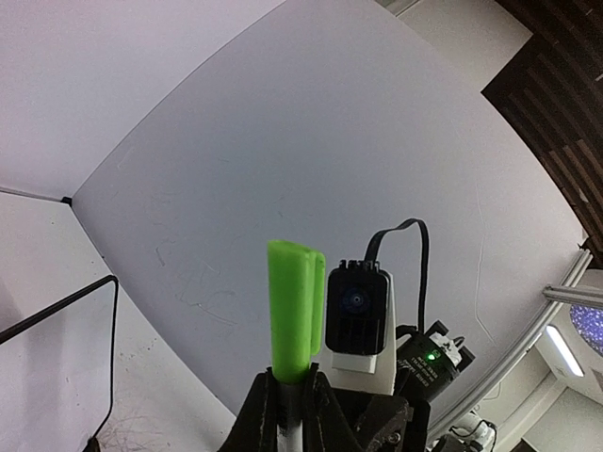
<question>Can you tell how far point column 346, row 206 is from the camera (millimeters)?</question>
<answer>683</answer>
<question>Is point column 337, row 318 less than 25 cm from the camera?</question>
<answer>yes</answer>
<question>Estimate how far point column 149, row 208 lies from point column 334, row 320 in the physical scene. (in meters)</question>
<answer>0.664</answer>
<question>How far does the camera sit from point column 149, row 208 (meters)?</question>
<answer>0.722</answer>
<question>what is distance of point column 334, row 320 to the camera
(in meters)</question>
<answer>0.179</answer>
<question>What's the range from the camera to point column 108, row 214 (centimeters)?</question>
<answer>72.5</answer>
